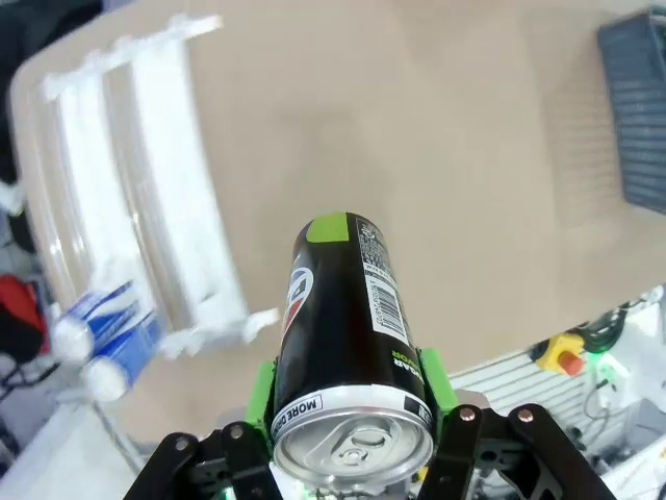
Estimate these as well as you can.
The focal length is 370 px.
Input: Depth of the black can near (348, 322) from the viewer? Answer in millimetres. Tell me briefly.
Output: 128mm or so.
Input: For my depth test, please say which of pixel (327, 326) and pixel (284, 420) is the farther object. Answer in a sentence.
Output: Pixel (327, 326) is more distant.
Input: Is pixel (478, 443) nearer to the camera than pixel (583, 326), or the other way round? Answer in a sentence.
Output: Pixel (478, 443) is nearer.
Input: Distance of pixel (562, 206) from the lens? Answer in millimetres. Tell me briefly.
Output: Roughly 449mm.
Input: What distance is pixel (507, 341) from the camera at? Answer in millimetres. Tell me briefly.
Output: Roughly 495mm.
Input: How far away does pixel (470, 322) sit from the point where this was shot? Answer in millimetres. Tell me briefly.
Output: 482mm from the camera.
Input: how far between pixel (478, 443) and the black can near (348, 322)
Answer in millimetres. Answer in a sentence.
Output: They're about 60mm apart.
